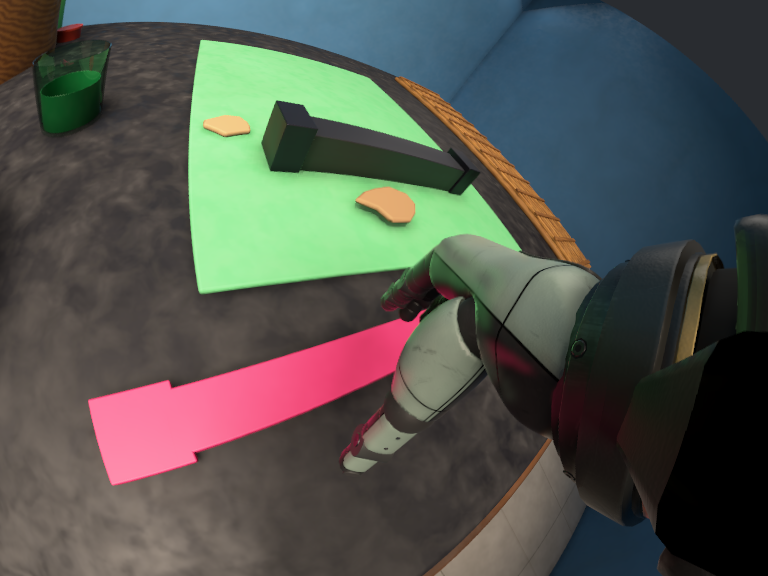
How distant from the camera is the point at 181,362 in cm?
21.3

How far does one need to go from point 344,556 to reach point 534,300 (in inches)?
10.72

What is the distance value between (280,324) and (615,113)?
2.376m

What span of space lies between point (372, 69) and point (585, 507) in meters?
3.116

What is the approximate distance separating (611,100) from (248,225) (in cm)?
238.9

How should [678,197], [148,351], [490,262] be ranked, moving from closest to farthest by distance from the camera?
[490,262] < [148,351] < [678,197]

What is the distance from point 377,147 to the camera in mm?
466

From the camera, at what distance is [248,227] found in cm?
32.3

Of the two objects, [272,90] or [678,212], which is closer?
[272,90]

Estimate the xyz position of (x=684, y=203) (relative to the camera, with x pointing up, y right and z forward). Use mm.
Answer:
(540, 1921, 1111)

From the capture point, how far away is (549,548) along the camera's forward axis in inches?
39.25

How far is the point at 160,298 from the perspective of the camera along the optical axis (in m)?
0.230

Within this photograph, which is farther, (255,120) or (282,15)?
(282,15)

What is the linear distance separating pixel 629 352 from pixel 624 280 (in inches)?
0.59

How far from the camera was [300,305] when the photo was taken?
315mm

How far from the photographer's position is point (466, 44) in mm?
1817

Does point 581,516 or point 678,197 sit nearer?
point 678,197

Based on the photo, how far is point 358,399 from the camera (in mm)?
287

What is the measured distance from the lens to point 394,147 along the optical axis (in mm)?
501

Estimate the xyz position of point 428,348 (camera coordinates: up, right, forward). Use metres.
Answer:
(-0.019, 0.014, 0.091)

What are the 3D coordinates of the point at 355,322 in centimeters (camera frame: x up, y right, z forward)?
(-4.0, -3.3, 34.1)

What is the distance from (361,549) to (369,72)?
170.3 cm

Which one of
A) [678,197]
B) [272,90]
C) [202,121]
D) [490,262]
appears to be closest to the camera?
[490,262]
